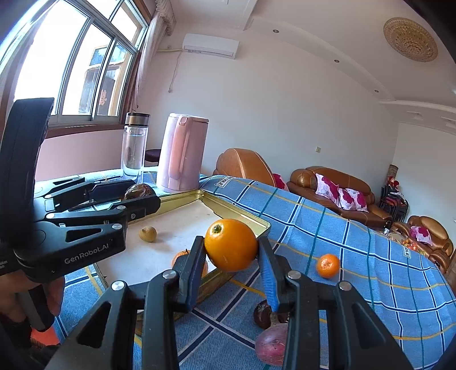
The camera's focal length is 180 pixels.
**Question:** Suppose the image were accidentally flipped horizontally. Would the orange near [230, 242] then show up to the right or left of the small yellowish-brown fruit near [148, 233]? Return JSON.
**Answer:** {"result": "left"}

**Question:** Which half of the picture (left or right) would you mask so that the small yellowish-brown fruit near [148, 233] stays visible? Return JSON.
**Answer:** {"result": "right"}

**Question:** If the only one of the pink kettle and the small yellowish-brown fruit near [148, 233] left unmoved is the one nearest the lens, is the pink kettle left unmoved? Return JSON.
**Answer:** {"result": "no"}

**Question:** Moving at the same steady speed straight from the camera, which could the gripper reach first, the pink kettle or the small yellowish-brown fruit near [148, 233]? Return JSON.
**Answer:** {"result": "the small yellowish-brown fruit"}

